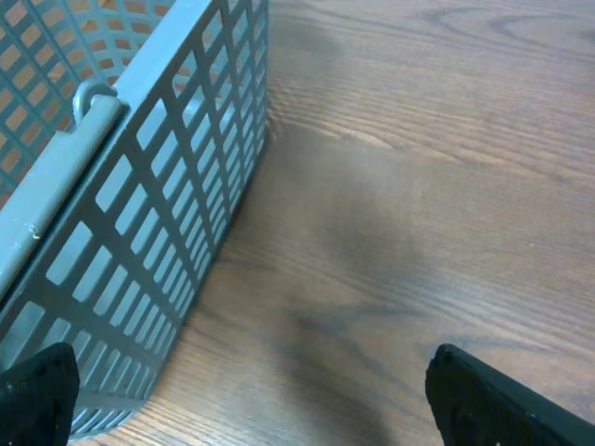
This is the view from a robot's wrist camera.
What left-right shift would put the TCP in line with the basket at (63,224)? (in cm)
Left: 5.8 cm

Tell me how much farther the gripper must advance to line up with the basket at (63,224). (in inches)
Around 1.7 in

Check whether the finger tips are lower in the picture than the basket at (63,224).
Yes

